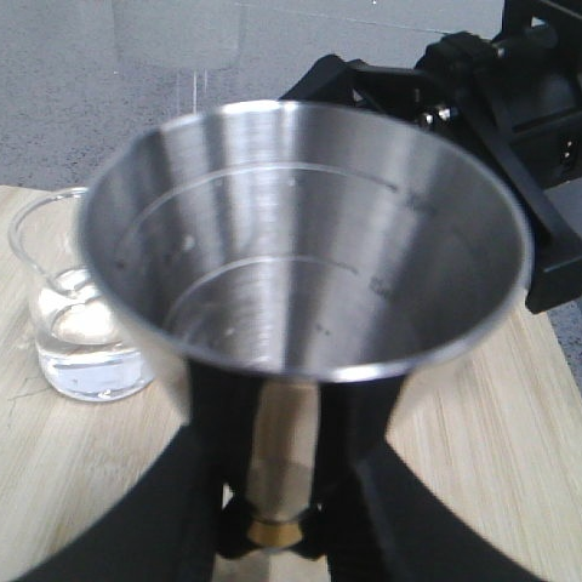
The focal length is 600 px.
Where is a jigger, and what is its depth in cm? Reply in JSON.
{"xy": [294, 255], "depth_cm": 11.1}
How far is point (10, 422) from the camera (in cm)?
20.3
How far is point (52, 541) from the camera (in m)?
0.173
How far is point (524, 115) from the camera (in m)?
0.211
